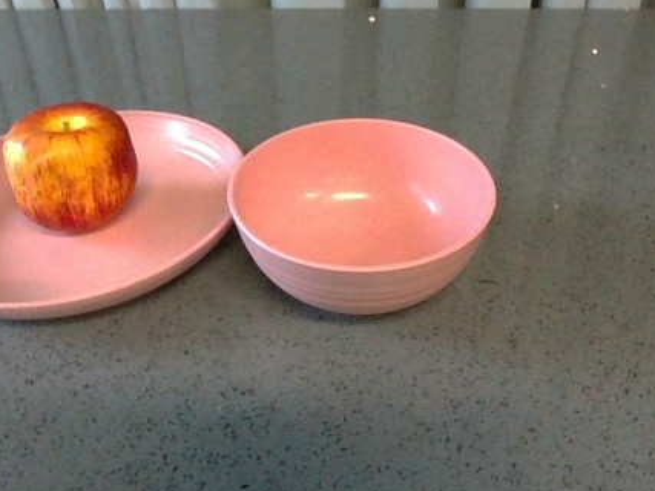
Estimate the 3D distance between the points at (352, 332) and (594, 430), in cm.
11.4
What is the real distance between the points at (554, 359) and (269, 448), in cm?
13.9
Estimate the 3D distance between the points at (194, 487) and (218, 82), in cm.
38.6
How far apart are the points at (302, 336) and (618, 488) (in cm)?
14.7
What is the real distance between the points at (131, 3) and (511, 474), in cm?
65.3
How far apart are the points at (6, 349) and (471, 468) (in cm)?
22.1
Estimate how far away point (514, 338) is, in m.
0.292
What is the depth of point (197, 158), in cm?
41.5
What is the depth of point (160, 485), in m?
0.231
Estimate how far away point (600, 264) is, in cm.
33.7
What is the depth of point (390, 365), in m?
0.280
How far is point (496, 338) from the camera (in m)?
0.293
